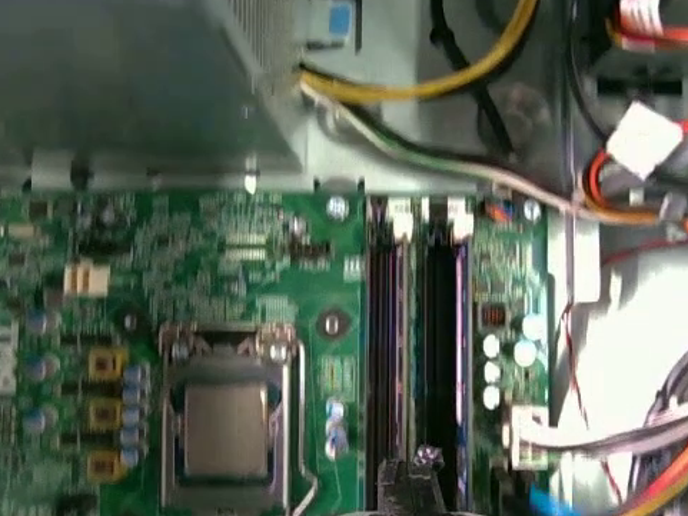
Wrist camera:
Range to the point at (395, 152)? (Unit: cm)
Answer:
20.8 cm.
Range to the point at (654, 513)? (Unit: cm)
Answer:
15.3 cm.
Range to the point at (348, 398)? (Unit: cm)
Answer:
21.0 cm.
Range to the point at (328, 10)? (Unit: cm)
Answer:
23.0 cm.
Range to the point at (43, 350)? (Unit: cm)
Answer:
21.7 cm.
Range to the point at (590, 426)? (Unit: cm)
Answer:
21.6 cm.
